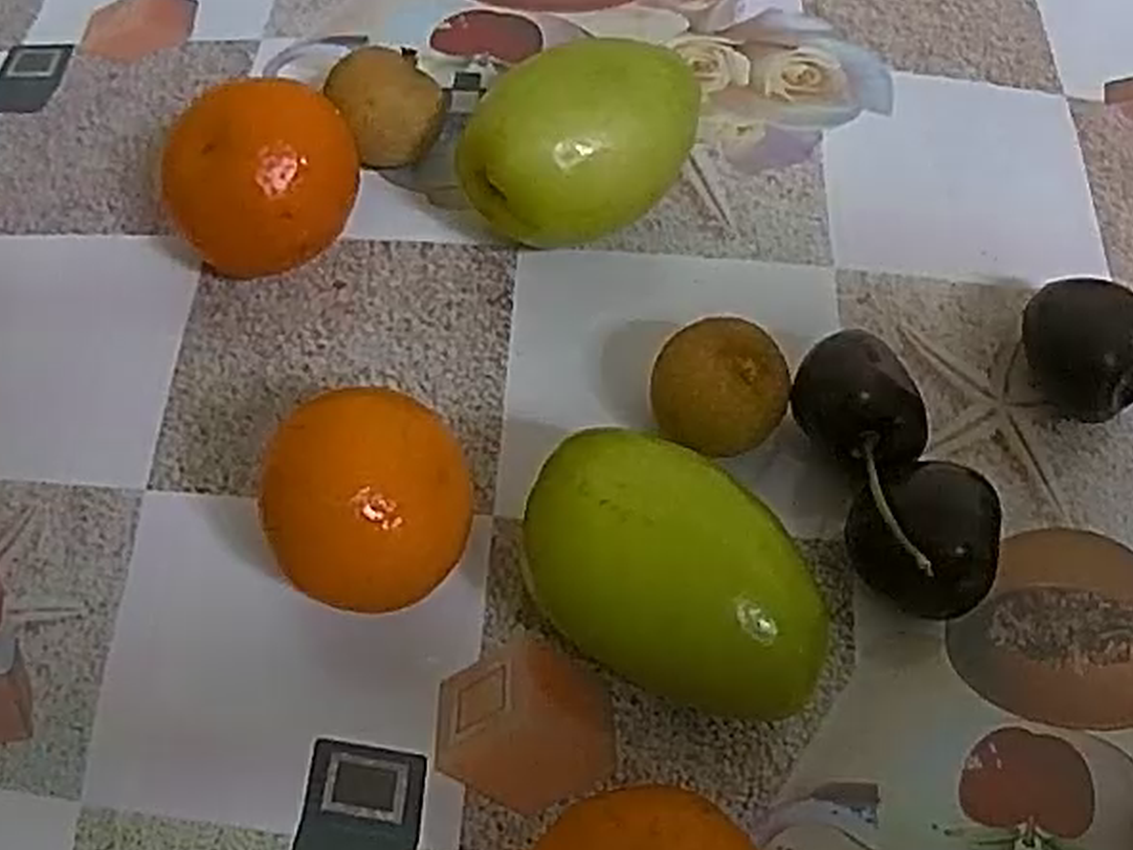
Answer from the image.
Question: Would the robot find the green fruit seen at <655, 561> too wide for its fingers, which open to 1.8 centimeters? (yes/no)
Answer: yes

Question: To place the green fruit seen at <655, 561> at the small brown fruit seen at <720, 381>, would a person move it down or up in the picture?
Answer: up

